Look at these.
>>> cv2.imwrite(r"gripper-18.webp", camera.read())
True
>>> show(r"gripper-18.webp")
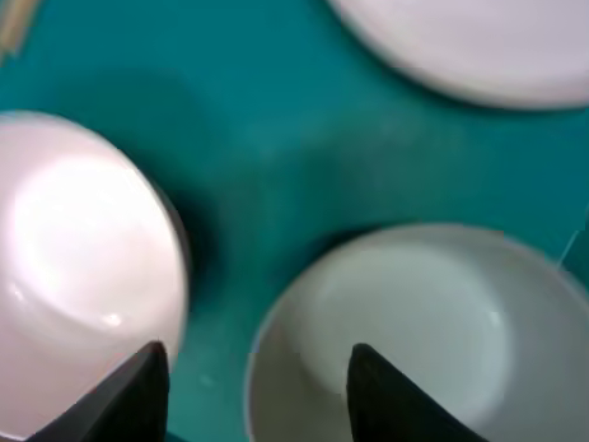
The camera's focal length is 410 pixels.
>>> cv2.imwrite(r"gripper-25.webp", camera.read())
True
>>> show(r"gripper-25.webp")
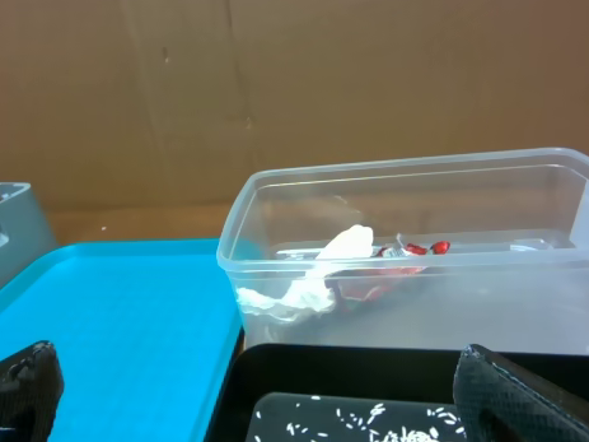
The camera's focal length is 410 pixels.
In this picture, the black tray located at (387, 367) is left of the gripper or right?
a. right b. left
a
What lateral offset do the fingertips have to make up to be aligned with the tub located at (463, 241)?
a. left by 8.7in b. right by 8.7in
b
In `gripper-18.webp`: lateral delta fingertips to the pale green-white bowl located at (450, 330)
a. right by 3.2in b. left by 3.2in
a
